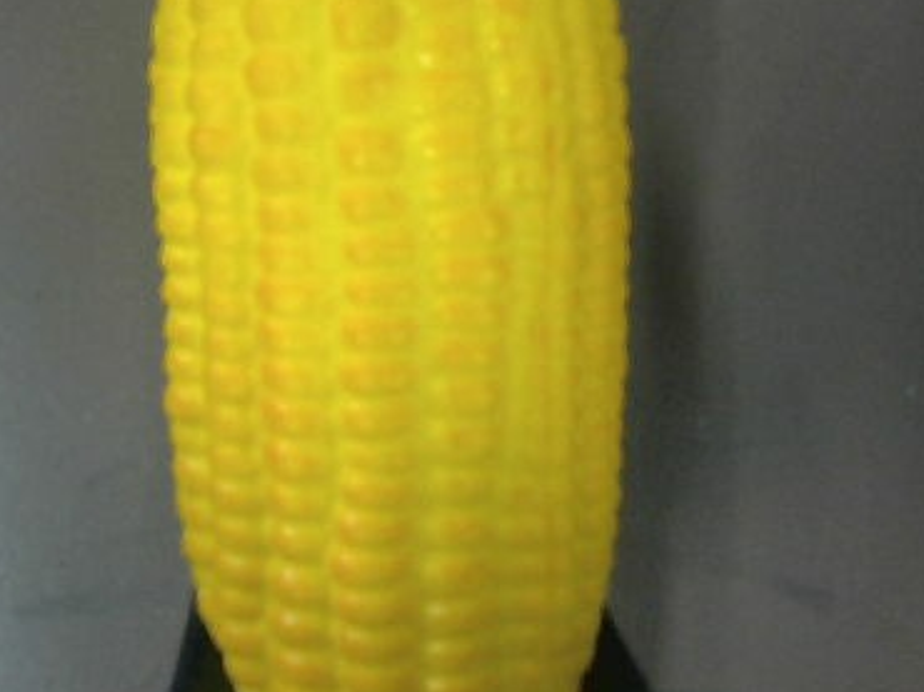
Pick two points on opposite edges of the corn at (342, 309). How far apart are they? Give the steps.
Real size: about 4.6 cm
Edge pixels: (168, 309), (625, 309)
Apparent size = 625 - 168 = 457 px
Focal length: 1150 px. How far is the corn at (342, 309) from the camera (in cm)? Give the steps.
Distance from the camera = focal length * real size / apparent size = 1150 * 4.6 / 457 = 11.6 cm
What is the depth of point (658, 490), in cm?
15.9
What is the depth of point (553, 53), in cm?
10.9
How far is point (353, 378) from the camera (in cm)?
10.8
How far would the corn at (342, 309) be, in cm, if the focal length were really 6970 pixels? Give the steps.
Distance from the camera = focal length * real size / apparent size = 6970 * 4.6 / 457 = 70.2 cm
